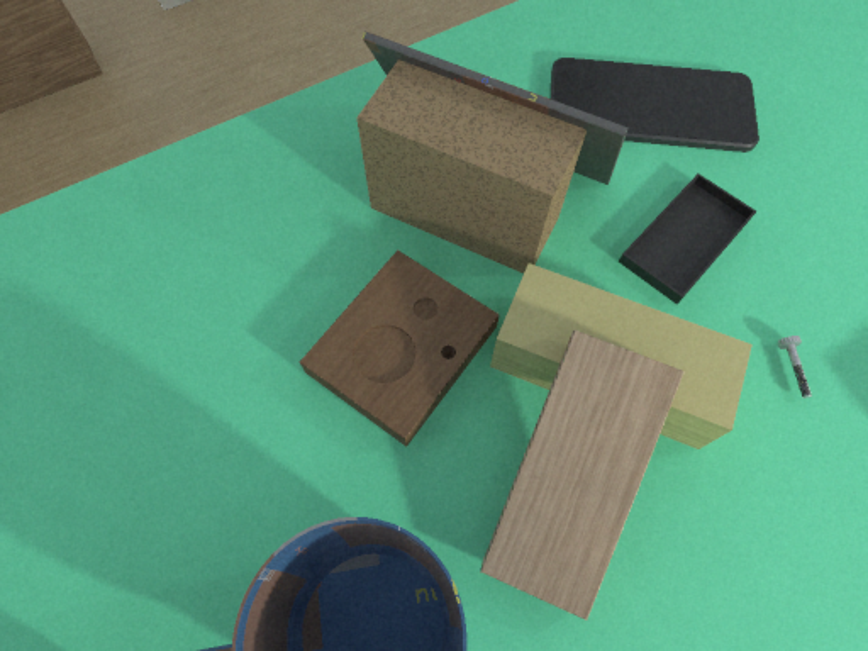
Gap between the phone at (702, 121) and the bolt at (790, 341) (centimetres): 14
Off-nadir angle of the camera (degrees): 24
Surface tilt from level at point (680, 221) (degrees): 0
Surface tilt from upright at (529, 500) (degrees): 67
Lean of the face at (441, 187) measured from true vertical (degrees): 0
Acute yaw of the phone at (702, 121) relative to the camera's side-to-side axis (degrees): 7
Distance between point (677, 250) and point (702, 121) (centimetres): 10
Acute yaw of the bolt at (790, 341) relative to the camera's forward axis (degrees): 4
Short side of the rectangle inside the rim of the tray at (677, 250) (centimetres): 4
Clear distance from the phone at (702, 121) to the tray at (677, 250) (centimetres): 3
